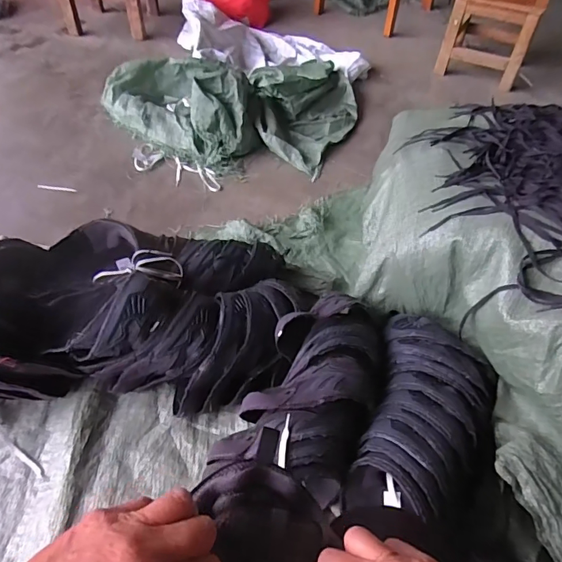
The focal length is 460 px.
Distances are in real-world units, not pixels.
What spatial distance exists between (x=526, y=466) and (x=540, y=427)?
0.392ft

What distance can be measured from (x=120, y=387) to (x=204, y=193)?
634 millimetres

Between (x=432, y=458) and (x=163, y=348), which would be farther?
(x=163, y=348)

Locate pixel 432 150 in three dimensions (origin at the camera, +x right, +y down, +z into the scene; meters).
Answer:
(0.289, -0.249, 0.871)

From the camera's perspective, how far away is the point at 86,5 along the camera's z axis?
2083mm

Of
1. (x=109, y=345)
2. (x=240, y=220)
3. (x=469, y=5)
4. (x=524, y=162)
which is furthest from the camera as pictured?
(x=469, y=5)

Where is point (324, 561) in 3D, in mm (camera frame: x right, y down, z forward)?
(29, 184, 300)

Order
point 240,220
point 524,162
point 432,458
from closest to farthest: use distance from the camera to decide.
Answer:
1. point 432,458
2. point 524,162
3. point 240,220

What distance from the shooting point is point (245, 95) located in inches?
51.12

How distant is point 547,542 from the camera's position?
60.2cm

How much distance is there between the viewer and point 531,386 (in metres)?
0.692

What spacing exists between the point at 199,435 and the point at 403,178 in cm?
61.0

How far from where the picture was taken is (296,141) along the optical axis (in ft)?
4.532

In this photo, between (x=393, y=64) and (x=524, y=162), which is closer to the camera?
(x=524, y=162)

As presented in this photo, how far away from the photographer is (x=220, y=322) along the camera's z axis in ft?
2.550

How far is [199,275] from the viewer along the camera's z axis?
87.2cm

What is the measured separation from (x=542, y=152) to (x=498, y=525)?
2.034 feet

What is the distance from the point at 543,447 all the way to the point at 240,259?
590 millimetres

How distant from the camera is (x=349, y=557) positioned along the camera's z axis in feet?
0.961

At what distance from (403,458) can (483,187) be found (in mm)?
484

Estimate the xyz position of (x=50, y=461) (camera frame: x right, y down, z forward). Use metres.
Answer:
(-0.391, 0.306, 0.775)

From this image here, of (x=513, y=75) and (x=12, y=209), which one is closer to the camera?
(x=12, y=209)

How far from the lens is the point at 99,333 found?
27.84 inches
